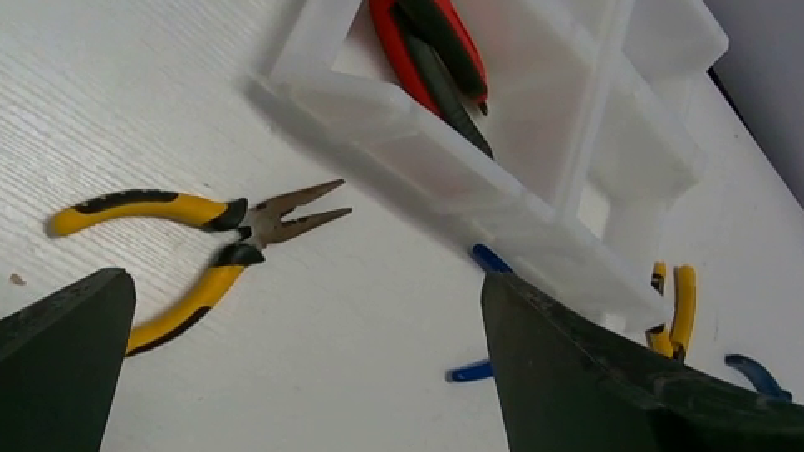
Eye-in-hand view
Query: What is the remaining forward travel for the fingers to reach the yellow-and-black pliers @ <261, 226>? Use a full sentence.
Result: Only counting the approach direction, the yellow-and-black pliers @ <261, 226> is forward of the fingertip plane by 13.3 centimeters.
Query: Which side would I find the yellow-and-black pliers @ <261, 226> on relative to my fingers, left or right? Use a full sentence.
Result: Relative to the end effector, the yellow-and-black pliers @ <261, 226> falls on the left.
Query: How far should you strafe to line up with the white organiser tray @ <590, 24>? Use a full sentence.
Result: Centering the tool tip on the white organiser tray @ <590, 24> calls for a sideways translation of 17.6 centimeters right.
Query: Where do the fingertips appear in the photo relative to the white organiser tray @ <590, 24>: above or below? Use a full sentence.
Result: The fingertips appear below the white organiser tray @ <590, 24> in the photo.
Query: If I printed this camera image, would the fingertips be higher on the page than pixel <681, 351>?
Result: Yes.
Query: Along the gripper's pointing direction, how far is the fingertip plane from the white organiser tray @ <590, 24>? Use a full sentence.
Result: In the pointing direction, the distance still to close between the jaws and the white organiser tray @ <590, 24> is 28.6 centimeters.
